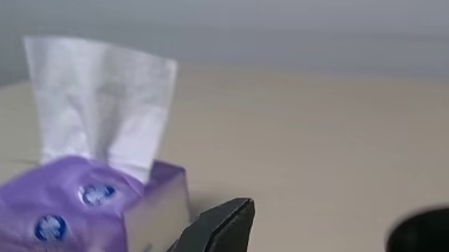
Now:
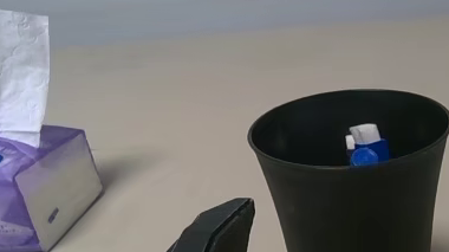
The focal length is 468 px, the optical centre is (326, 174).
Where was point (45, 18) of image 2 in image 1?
[173, 62]
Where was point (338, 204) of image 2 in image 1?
out of view
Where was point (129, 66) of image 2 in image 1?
[220, 93]
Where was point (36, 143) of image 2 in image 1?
[144, 179]
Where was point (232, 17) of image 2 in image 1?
[318, 53]
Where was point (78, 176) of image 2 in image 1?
[173, 213]
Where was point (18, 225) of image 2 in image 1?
out of view
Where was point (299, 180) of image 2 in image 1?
out of view
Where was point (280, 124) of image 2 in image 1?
[408, 233]
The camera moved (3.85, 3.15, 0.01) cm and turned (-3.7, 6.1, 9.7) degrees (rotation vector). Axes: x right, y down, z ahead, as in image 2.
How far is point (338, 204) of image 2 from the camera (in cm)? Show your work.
In image 1: out of view, so can't triangulate
Depth: about 17.0 cm
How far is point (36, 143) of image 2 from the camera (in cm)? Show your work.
In image 1: (144, 179)
Lens distortion: too large to triangulate
Depth: about 34.4 cm
